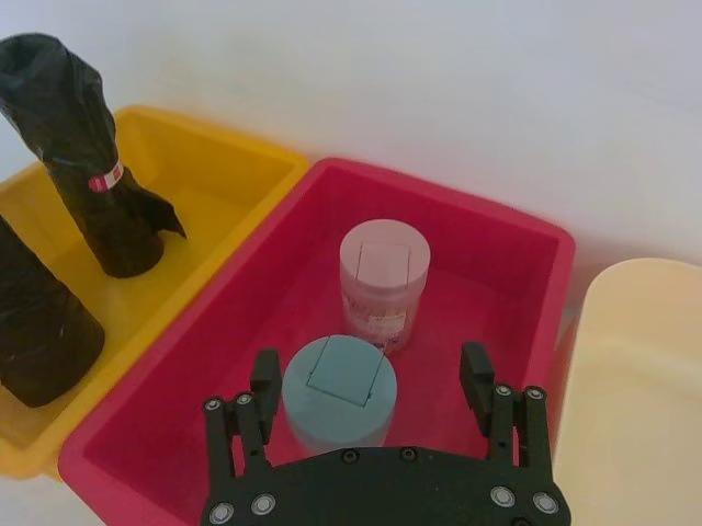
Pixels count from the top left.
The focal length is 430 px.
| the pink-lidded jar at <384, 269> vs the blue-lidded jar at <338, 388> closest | the blue-lidded jar |
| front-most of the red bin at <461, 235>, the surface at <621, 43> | the surface at <621, 43> |
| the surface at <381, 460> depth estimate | 11 centimeters |
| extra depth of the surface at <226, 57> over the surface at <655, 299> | 5 centimeters |
